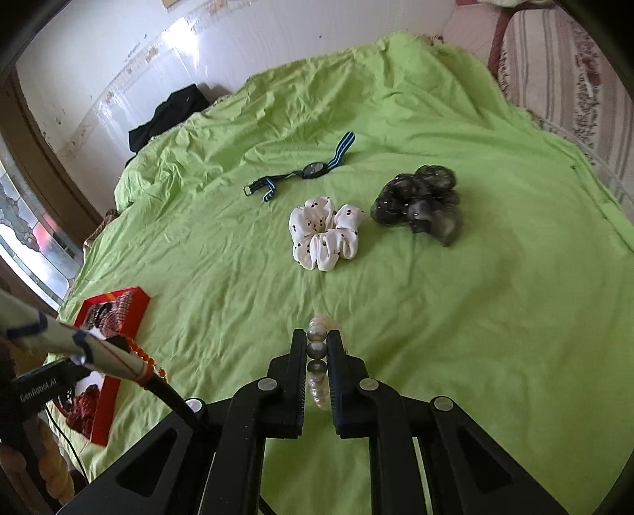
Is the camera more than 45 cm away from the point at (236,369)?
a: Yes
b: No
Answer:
b
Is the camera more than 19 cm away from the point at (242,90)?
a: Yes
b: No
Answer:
a
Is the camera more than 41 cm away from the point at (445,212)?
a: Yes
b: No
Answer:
b
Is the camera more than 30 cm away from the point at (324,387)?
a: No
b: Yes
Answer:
a
